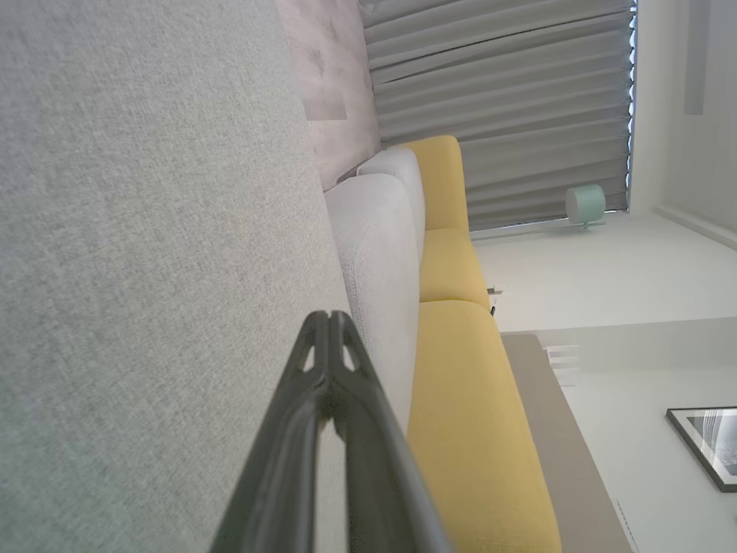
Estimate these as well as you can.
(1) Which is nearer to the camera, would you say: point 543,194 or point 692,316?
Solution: Point 692,316
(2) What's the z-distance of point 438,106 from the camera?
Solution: 338 centimetres
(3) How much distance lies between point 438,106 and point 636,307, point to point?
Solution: 225 centimetres
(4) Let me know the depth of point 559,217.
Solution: 362 centimetres
